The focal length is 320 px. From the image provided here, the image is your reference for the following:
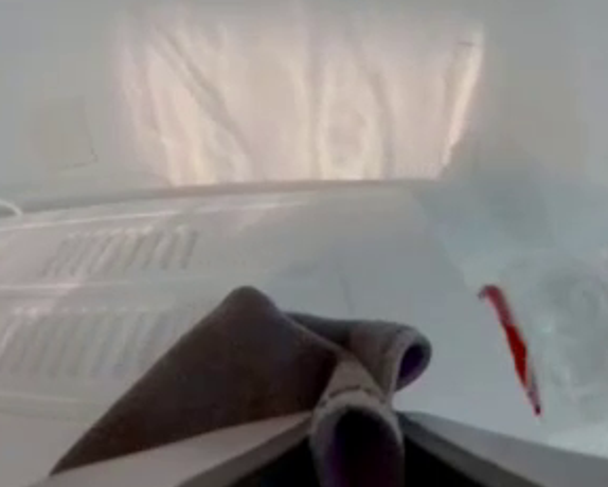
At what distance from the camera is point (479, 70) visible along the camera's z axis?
0.38 metres

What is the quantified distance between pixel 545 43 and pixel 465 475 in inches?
22.02

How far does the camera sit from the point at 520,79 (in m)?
0.39

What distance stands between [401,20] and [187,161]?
351mm

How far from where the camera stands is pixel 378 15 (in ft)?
1.15

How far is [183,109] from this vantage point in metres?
0.42

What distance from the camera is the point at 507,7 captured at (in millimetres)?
327

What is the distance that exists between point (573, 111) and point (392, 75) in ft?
1.09

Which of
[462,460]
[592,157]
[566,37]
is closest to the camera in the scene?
[462,460]

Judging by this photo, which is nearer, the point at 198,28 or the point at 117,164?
the point at 198,28

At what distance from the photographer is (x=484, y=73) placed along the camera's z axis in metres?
0.38

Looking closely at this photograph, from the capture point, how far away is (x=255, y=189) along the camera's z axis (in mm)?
492

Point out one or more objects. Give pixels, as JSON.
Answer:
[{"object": "folded purple-grey cloth", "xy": [299, 375]}, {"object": "white water dispenser", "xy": [45, 329]}]

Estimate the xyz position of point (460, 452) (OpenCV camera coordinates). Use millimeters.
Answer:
(38, 53, 65)

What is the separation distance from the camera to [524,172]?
47.6cm

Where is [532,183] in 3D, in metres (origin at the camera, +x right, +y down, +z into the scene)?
(0.411, -0.116, 0.487)

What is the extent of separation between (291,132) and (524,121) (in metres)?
0.37
